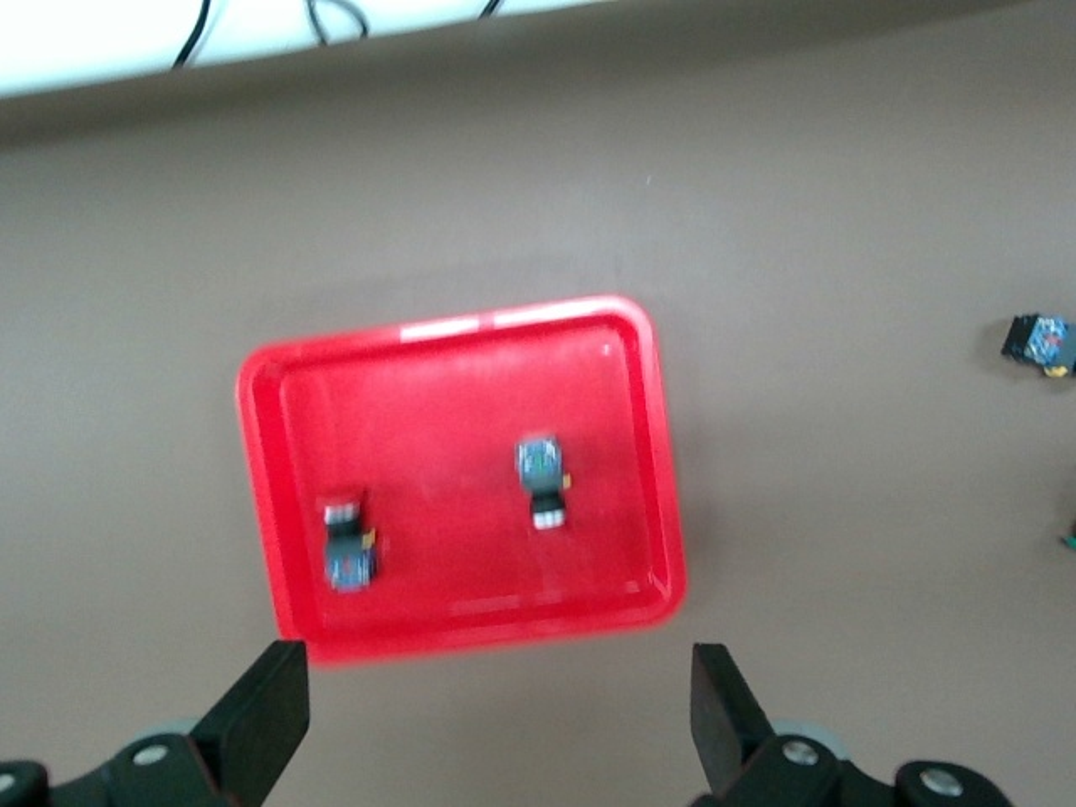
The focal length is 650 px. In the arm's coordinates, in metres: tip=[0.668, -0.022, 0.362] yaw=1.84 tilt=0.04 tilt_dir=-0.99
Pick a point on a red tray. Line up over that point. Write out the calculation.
Red tray: pixel (406, 419)
Spot straight below the gripper: (548, 446)
Offset right in the picture ~ -0.118 m
Offset up in the picture ~ 0.019 m
Picture right, in the arm's axes = (cos(yaw), sin(yaw)) = (cos(1.84), sin(1.84)) = (-0.266, 0.964)
Picture up, in the arm's axes = (-sin(yaw), cos(yaw)) = (-0.964, -0.266)
Move = offset right * picture right + offset up * picture up = -0.118 * (-0.266, 0.964) + 0.019 * (-0.964, -0.266) = (0.013, -0.119) m
Goal = tip + move = (0.668, -0.022) + (0.013, -0.119) = (0.681, -0.141) m
Distance to move = sqrt(0.013**2 + (-0.119)**2) = 0.120 m
Lined up before moving (within 0.02 m)? 0.120 >= 0.02, so no
